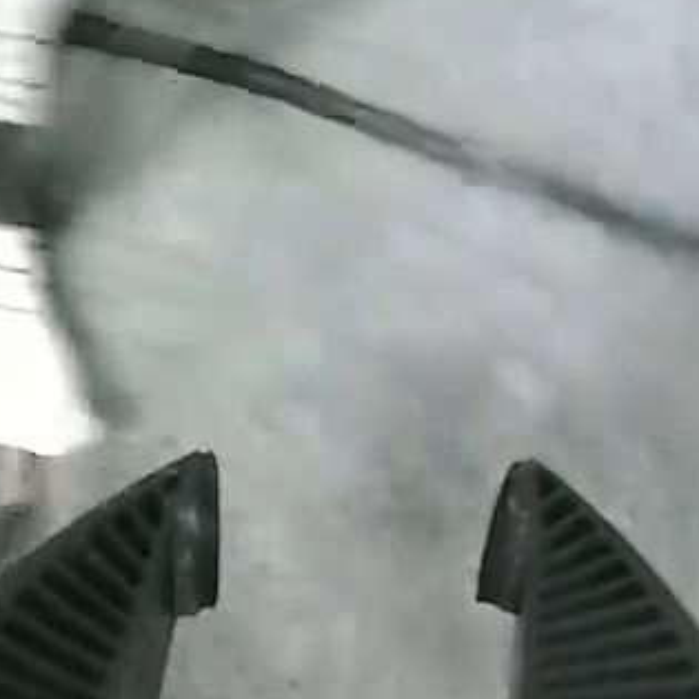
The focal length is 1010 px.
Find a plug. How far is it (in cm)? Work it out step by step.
Position in the image: (21, 365)
Edge pixels: (24, 450), (34, 231)
Apparent size = √((34 - 24)² + (450 - 231)²) = 219 px
Actual size ≈ 4.5 cm
Depth = focal length × actual size / apparent size = 1010 × 4.5 / 219 = 20.8 cm
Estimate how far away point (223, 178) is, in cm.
18.8
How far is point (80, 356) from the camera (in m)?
0.196
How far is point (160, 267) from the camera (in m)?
0.192
